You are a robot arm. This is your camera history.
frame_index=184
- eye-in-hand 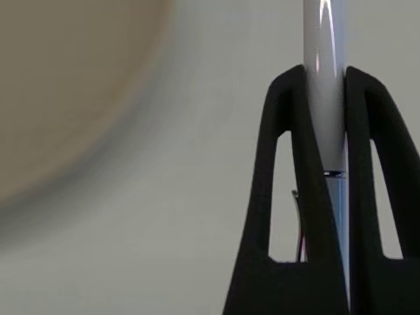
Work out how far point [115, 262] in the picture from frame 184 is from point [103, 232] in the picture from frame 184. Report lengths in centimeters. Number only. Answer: 1.3
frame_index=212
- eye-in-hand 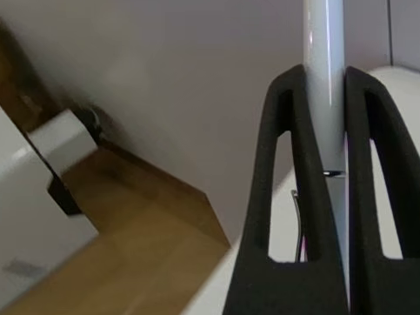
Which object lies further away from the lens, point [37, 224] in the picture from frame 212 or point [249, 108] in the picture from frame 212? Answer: point [37, 224] in the picture from frame 212
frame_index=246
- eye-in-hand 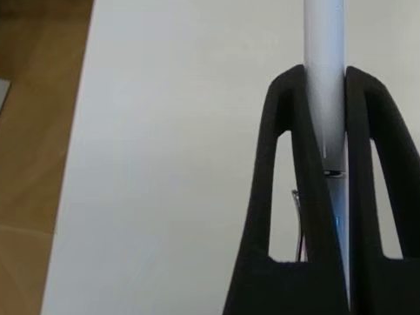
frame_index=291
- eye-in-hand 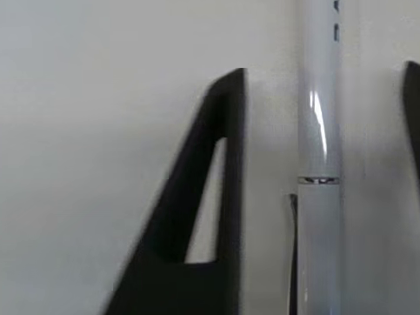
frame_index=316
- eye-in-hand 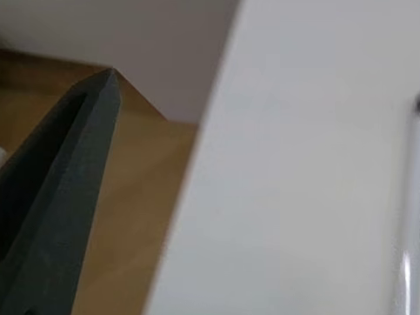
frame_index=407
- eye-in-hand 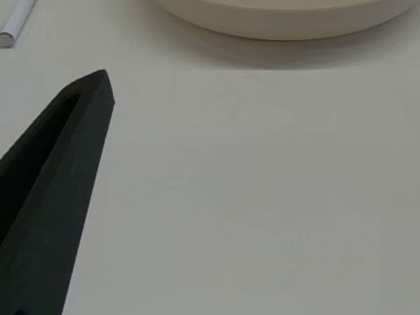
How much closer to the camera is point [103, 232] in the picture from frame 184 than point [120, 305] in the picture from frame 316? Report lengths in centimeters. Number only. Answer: 82.0
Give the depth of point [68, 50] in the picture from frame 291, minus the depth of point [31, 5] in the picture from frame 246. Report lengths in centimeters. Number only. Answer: -105.4
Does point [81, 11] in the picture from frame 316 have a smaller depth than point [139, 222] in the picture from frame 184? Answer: No
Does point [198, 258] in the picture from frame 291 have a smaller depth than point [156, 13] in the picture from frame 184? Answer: Yes
